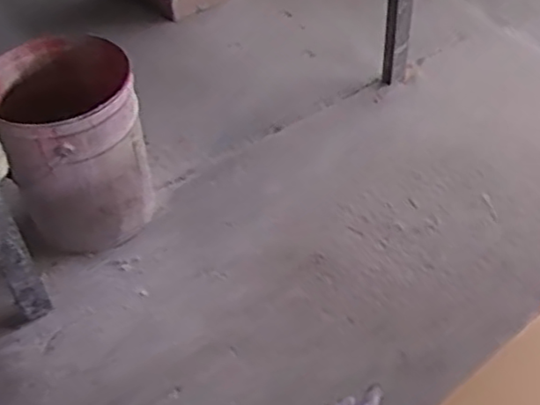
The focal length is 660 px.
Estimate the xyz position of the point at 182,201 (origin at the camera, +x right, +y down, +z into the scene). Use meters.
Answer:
(-0.199, -0.003, 1.518)

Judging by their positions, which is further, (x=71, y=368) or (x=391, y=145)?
(x=391, y=145)

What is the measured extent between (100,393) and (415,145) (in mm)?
878

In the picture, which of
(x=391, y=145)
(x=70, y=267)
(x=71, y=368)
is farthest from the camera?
(x=391, y=145)

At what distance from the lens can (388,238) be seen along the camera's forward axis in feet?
4.608

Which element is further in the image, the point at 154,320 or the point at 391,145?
the point at 391,145

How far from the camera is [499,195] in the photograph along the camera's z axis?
57.50 inches

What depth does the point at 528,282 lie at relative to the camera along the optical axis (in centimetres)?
131.3

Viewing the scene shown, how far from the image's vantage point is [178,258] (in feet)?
4.535

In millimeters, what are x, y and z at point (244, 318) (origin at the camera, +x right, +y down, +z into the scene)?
(-49, 223, 1281)

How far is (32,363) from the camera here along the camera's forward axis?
4.096ft

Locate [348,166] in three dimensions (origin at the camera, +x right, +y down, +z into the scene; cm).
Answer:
(18.3, -8.3, 154.7)

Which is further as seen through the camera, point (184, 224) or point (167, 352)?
point (184, 224)

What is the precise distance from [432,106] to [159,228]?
729 millimetres

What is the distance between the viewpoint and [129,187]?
1.346 meters

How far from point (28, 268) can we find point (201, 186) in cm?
44.8

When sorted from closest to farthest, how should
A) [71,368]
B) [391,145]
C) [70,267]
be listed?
[71,368] < [70,267] < [391,145]

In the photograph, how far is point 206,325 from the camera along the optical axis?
1.284 m

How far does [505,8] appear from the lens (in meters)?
1.947

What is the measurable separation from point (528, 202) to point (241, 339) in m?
0.696

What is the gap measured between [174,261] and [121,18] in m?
0.948

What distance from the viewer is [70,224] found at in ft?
4.403

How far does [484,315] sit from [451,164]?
1.245ft
